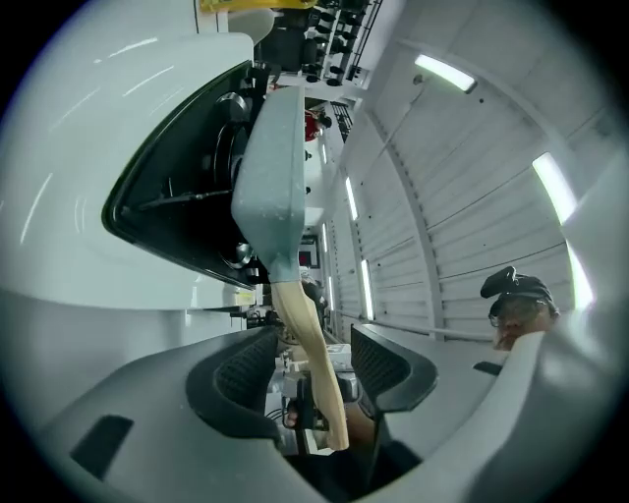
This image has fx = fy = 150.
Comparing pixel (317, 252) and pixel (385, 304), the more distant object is pixel (317, 252).
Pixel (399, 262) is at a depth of 2.5 m.
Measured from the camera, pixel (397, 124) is 2.1 m away.
